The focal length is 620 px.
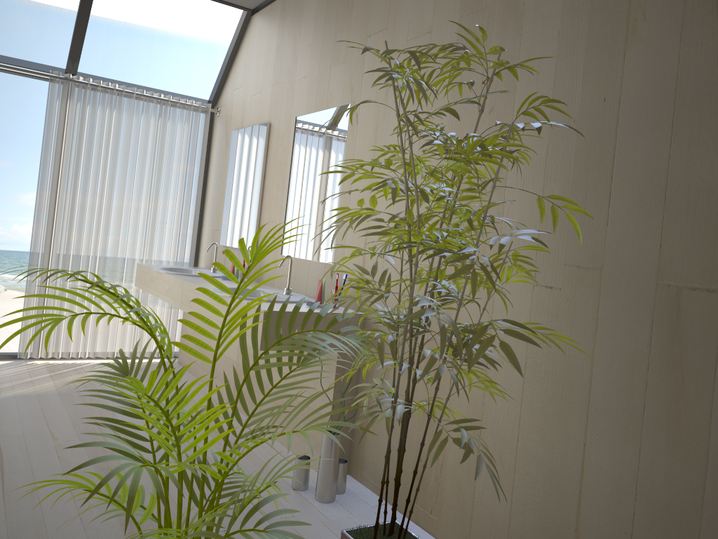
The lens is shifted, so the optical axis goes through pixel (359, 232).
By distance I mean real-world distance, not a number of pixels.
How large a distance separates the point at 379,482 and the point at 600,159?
1704 millimetres

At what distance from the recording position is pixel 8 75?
13.3 meters

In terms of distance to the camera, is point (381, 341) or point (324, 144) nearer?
point (381, 341)

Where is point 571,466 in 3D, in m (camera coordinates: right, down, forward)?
(0.66, 0.73, 1.94)

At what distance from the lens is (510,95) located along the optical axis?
91.2 inches

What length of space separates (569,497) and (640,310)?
2.08 ft

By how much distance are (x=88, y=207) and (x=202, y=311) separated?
6.03ft

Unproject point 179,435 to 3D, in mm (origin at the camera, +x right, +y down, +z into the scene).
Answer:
(-419, 474, 1450)

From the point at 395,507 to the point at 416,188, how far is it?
3.05 ft

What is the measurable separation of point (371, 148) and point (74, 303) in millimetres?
1892

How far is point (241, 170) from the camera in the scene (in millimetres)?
4488

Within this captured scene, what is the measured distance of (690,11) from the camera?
175cm

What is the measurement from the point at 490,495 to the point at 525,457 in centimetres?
23

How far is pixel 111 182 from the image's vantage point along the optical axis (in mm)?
4703

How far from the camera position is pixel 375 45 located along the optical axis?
315 centimetres

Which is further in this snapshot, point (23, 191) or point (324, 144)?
point (23, 191)

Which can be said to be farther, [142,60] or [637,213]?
[142,60]

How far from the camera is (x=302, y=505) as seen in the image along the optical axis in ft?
8.47

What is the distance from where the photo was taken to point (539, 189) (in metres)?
2.15

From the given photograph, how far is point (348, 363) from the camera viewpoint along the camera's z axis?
295 cm

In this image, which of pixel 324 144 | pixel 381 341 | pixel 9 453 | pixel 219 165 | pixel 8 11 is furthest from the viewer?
pixel 8 11

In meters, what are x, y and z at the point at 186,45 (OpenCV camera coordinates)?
(-4.06, -4.40, 14.63)

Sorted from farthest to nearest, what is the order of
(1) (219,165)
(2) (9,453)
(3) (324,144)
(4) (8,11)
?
(4) (8,11) → (1) (219,165) → (3) (324,144) → (2) (9,453)
